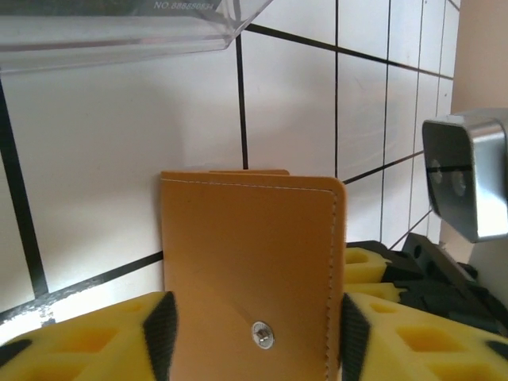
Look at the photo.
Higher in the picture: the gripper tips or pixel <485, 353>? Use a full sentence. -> The gripper tips are higher in the picture.
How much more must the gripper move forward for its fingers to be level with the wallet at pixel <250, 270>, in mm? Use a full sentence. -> Moving straight along its axis, the tool tip reaches the level of the wallet at pixel <250, 270> after 11 millimeters.
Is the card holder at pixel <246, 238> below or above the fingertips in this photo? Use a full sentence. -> The card holder at pixel <246, 238> appears above the fingertips in the photo.
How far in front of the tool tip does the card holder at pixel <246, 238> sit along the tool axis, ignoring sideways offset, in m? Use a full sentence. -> The approach-axis offset between the TCP and the card holder at pixel <246, 238> is 0.015 meters.
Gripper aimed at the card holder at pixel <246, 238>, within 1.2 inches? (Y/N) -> Y
